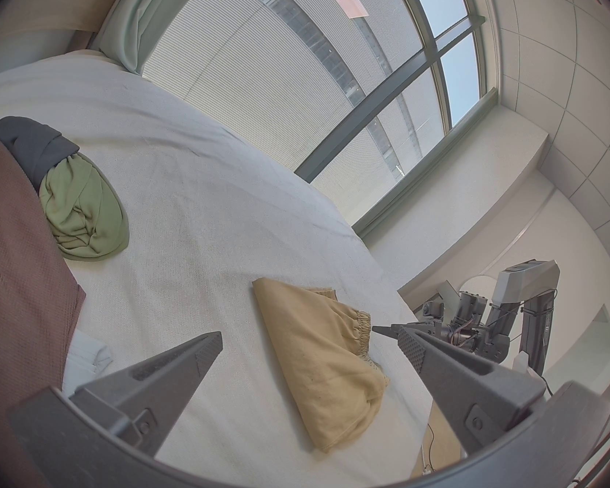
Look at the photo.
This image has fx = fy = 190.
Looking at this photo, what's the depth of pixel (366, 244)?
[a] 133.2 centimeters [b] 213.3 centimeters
[b] 213.3 centimeters
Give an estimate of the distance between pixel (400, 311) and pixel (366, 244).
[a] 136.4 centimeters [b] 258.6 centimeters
[a] 136.4 centimeters
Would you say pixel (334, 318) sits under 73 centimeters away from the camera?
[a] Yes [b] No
[a] Yes
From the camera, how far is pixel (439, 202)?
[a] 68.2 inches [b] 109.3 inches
[a] 68.2 inches
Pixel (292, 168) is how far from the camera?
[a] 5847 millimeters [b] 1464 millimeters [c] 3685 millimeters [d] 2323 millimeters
[b] 1464 millimeters
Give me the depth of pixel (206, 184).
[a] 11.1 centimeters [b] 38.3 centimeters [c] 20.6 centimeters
[b] 38.3 centimeters
